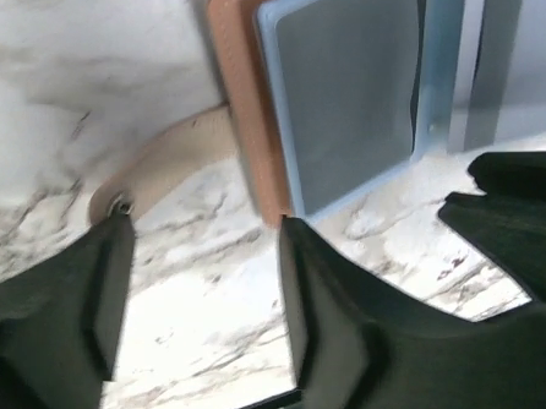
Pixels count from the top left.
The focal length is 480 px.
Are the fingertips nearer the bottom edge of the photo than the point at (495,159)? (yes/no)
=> Yes
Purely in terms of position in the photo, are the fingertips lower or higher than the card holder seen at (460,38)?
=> Lower
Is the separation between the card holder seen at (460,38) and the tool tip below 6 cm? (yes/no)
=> No
